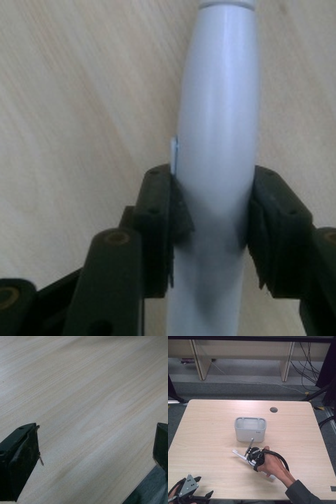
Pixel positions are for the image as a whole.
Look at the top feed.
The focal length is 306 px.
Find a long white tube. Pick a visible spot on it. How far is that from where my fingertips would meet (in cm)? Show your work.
Where the fingertips would meet: pixel (204, 185), depth ≈ 11.2 cm
Long white tube: pixel (217, 140), depth ≈ 8.6 cm
Ahead = object depth − fingertip depth = 8.6 − 11.2 = -2.6 cm
Right of the fingertips ≈ 0.2 cm
Down from the fingertips ≈ -1.4 cm
Straight-line distance = √(ahead² + right² + down²) = √((-2.6)² + 0.2² + (-1.4)²) = 3.0 cm
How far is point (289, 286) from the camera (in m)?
0.076
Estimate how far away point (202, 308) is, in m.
0.093
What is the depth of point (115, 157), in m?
0.127
